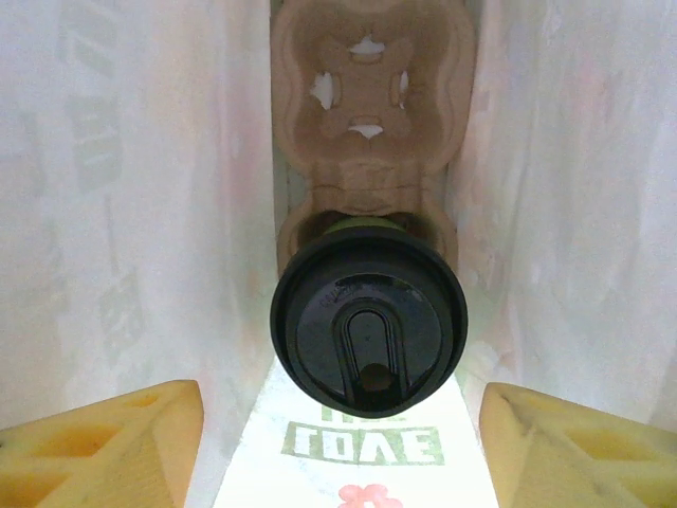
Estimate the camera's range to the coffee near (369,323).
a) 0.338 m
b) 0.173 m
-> b) 0.173 m
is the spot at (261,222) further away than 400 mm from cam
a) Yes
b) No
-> b) No
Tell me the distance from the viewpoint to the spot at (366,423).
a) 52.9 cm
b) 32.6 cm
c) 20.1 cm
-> c) 20.1 cm
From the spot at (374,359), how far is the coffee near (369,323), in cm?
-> 1.7 cm
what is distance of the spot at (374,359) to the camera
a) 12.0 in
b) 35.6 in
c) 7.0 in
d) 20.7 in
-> c) 7.0 in
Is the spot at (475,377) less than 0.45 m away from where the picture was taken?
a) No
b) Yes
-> b) Yes
